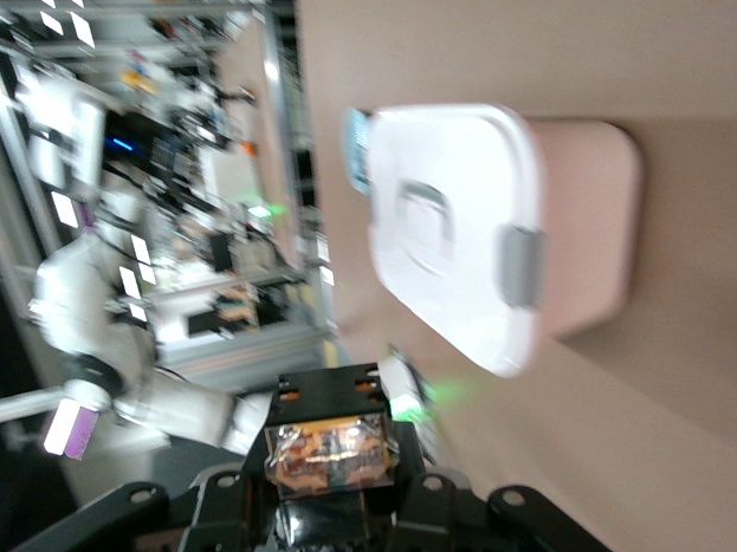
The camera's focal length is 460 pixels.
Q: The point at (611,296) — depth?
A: 42.4 centimetres
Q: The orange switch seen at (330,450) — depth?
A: 12.9 centimetres
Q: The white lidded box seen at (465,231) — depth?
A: 40.6 centimetres
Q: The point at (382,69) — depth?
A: 87.3 centimetres
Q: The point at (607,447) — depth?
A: 50.0 centimetres
